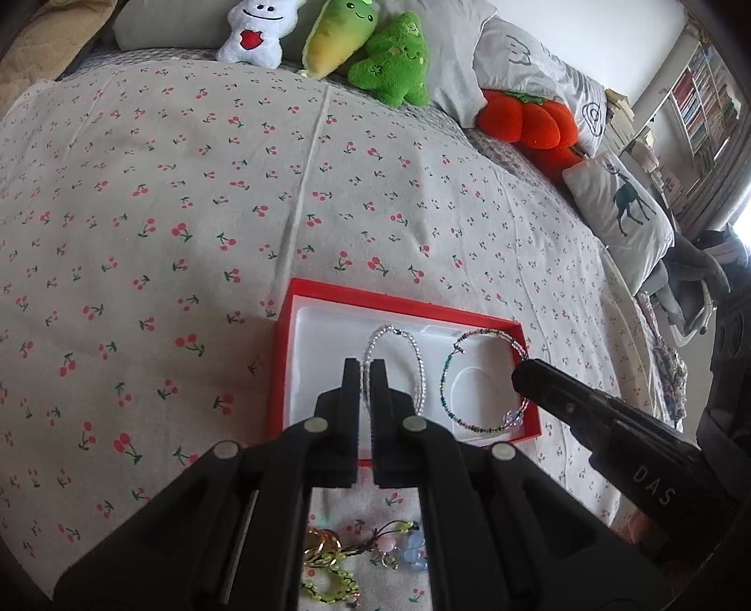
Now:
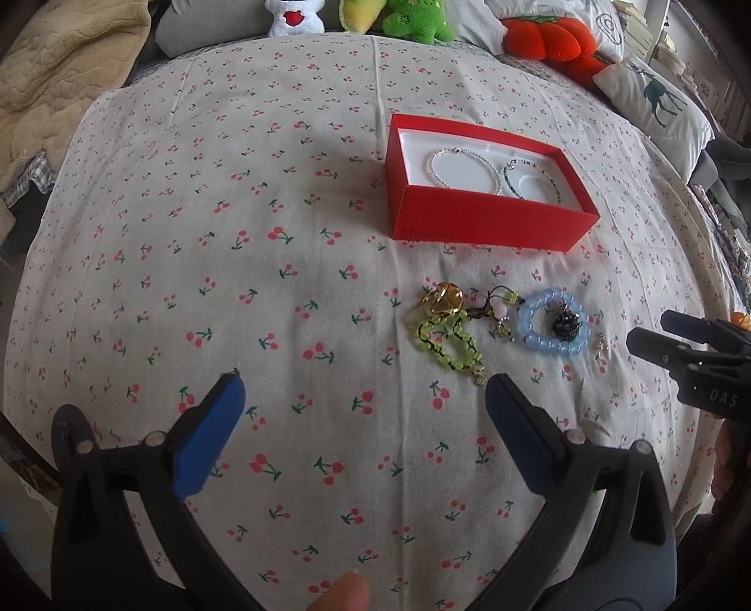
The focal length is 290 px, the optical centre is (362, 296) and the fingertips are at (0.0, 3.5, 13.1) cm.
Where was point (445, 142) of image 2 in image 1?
[365, 318]
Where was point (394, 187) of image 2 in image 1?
[275, 393]
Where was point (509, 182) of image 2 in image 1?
[441, 390]
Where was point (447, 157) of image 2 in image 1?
[358, 345]
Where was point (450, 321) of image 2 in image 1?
[325, 558]
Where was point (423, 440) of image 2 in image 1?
out of view
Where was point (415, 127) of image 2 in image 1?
[322, 295]
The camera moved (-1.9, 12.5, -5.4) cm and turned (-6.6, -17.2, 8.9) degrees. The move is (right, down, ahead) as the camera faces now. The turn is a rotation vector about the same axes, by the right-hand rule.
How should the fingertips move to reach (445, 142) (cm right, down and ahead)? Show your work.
Same point in image 1: (365, 318)
Lens distortion: too large to triangulate
Depth by eye ~ 21.5 cm
Right of the camera ~ 7.0 cm
Down from the camera ~ -13.1 cm
From the fingertips = (right, down, depth) - fingertips = (7.0, -13.1, 21.5) - (0.0, 3.5, 13.1) = (7.0, -16.6, 8.4) cm
Is that point where the fingertips would close? no
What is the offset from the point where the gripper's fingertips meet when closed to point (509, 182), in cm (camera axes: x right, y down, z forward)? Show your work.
Same point in image 1: (441, 390)
Lens distortion: too large to triangulate
Depth by eye ~ 20.4 cm
Right of the camera ~ 12.1 cm
Down from the camera ~ -9.4 cm
From the fingertips = (right, down, depth) - fingertips = (12.1, -9.4, 20.4) - (0.0, 3.5, 13.1) = (12.1, -12.9, 7.3) cm
Is that point where the fingertips would close? no
